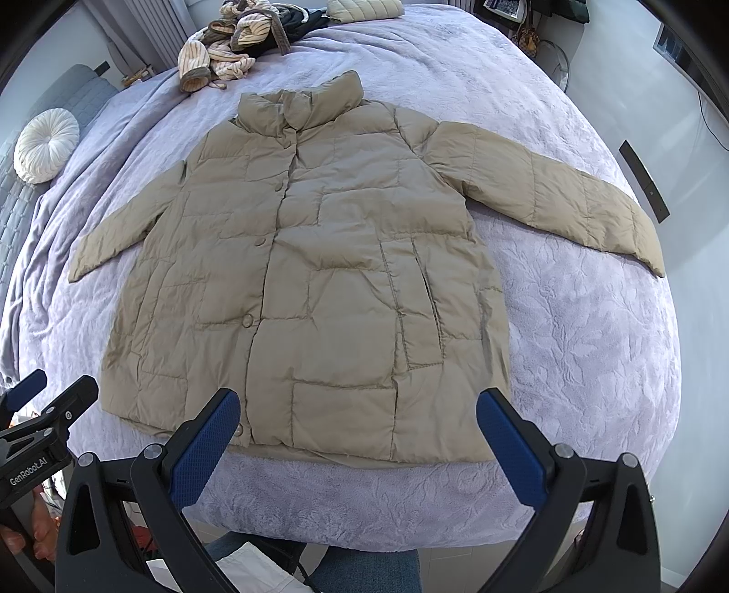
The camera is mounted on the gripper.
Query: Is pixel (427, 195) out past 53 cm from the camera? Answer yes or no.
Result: No.
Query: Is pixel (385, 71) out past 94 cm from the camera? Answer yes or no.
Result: No.
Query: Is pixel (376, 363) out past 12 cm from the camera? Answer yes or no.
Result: Yes.
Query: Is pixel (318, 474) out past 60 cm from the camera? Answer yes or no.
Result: No.
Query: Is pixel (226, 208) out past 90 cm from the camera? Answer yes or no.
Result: No.
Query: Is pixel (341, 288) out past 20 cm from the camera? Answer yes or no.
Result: Yes.
